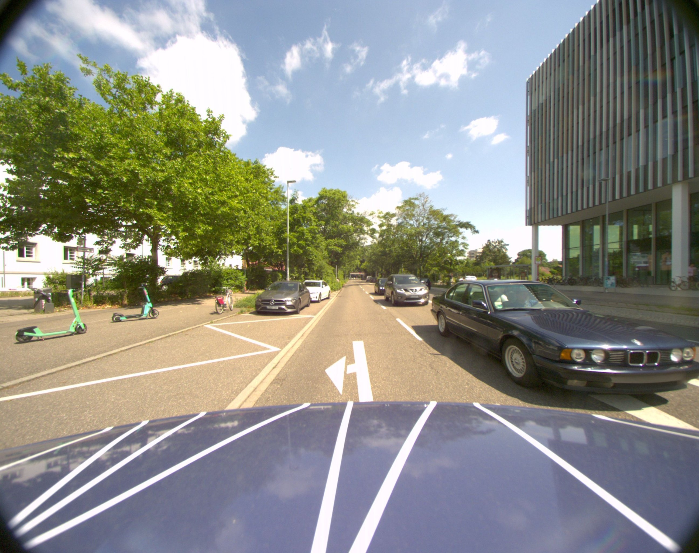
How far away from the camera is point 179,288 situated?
15.1 m

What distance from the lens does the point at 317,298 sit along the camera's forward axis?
1522cm

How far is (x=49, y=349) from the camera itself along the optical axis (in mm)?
5409

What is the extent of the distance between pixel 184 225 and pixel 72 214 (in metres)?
4.56

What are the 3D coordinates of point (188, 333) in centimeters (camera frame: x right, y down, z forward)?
(-478, 160, 722)

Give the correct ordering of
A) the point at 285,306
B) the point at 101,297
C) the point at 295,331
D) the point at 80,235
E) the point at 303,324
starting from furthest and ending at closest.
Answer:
the point at 80,235 → the point at 101,297 → the point at 285,306 → the point at 303,324 → the point at 295,331

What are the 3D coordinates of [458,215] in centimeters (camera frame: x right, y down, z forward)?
(1779, -1051, 4077)

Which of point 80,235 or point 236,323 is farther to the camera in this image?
point 80,235

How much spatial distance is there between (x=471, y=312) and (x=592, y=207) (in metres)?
30.8

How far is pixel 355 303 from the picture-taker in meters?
15.1

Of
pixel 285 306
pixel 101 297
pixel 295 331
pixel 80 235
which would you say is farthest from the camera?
pixel 80 235

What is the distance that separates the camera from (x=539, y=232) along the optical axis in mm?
32711

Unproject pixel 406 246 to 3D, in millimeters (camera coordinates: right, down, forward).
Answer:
(10902, -6393, 47996)

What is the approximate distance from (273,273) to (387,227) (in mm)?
24522

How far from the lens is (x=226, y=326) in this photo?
27.4ft

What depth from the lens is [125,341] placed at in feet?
20.3

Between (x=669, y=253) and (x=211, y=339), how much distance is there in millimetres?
31179

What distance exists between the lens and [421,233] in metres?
46.5

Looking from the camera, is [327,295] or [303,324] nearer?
[303,324]

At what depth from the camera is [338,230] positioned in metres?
36.6

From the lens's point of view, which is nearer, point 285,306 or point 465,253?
point 285,306

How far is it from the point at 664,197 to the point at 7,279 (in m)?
53.3

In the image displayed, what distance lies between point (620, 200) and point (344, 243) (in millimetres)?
31930
